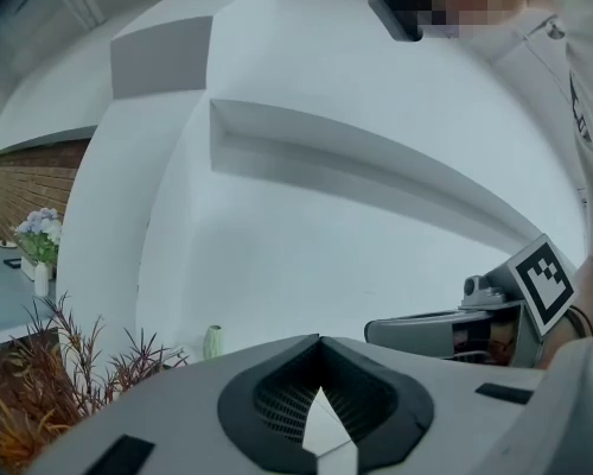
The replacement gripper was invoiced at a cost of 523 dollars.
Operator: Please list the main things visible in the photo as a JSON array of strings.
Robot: ["gripper jaws", "black-and-white square marker", "reddish-brown plant", "bunch of pale flowers", "green vase-like object", "white wall with a recess", "brick-patterned surface"]
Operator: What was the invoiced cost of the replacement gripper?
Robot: The replacement gripper was invoiced at 523 dollars.
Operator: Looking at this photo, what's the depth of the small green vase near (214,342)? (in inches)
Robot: 16.4
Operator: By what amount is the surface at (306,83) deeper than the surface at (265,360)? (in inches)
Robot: 14.1
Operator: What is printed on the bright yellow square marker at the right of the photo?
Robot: The marker is white, with a black pattern.
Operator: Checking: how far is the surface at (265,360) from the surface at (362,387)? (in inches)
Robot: 1.8
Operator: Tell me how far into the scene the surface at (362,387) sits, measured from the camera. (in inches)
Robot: 2.3
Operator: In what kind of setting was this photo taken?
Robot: Indoors, in a room with white walls.
